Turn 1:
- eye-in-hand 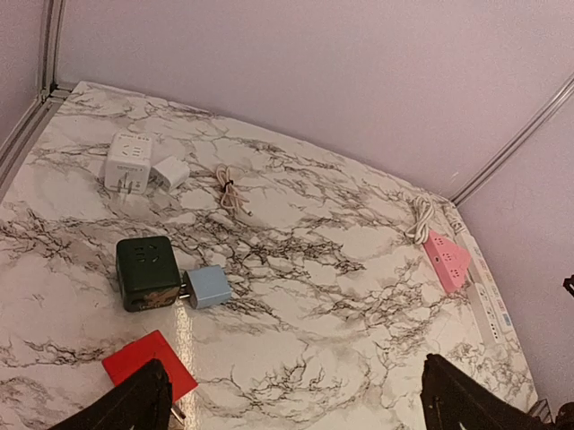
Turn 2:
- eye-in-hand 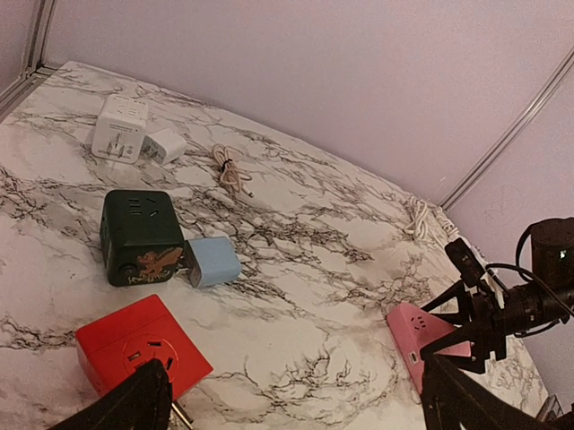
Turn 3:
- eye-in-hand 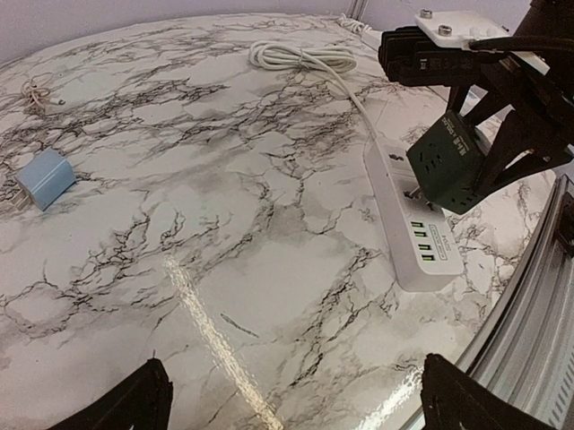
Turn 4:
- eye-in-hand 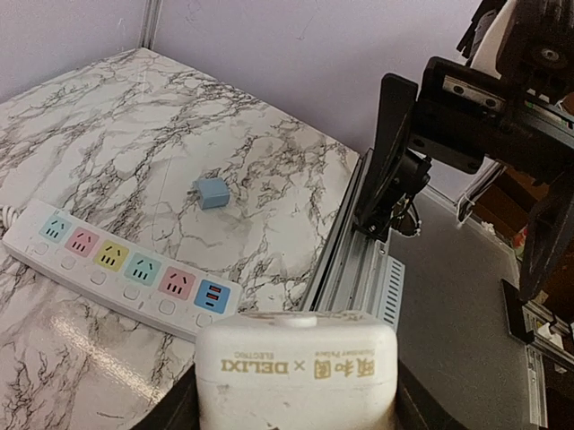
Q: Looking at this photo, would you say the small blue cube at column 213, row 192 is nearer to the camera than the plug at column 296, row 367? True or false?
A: false
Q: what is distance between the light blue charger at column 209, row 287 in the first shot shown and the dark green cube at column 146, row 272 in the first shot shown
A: approx 0.077 meters
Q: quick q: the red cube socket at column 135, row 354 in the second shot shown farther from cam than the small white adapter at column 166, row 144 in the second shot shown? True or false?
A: false
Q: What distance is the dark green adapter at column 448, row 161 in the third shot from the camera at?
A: Depth: 0.195 meters.
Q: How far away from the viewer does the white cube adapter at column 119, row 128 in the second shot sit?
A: I'd say 0.274 meters.
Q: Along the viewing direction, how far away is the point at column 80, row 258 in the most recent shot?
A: The camera is 0.278 meters from the point at column 80, row 258 in the most recent shot.
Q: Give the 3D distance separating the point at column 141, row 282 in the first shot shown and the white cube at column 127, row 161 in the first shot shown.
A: Looks like 0.158 meters.
